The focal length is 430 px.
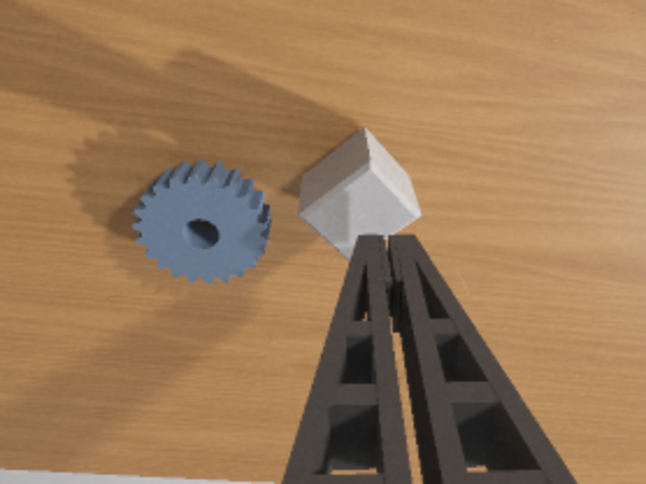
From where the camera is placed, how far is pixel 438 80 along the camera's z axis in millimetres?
112

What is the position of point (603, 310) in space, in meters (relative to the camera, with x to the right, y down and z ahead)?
(0.107, 0.024, 0.166)

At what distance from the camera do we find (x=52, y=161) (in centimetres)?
13.0

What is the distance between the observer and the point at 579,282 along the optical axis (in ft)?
0.516

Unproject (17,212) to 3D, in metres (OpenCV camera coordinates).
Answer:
(-0.096, -0.011, 0.141)

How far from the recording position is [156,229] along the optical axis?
0.132 meters

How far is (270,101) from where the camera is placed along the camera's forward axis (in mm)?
117

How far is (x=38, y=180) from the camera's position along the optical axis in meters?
0.134

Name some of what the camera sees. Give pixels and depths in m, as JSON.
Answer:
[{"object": "block", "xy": [356, 194], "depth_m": 0.108}, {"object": "gear", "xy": [201, 240], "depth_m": 0.139}]

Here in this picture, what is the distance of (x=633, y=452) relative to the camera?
0.736ft

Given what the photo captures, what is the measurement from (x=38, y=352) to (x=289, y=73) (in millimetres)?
148

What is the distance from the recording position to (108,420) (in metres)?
0.208
